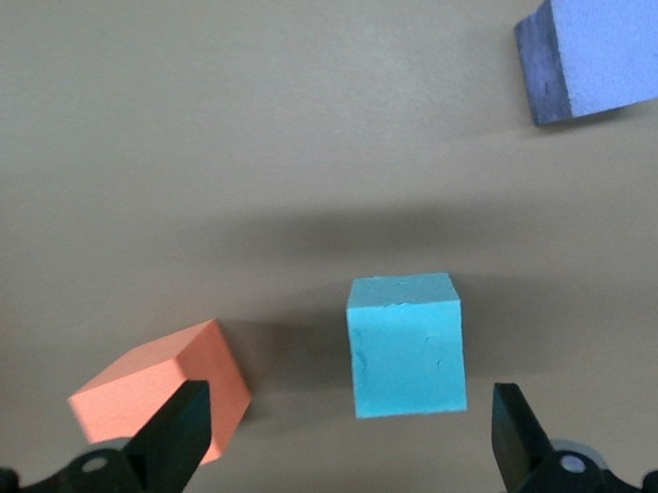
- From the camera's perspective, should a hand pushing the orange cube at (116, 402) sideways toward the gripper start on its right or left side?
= left
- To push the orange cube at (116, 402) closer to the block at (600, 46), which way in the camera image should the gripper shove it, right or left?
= right
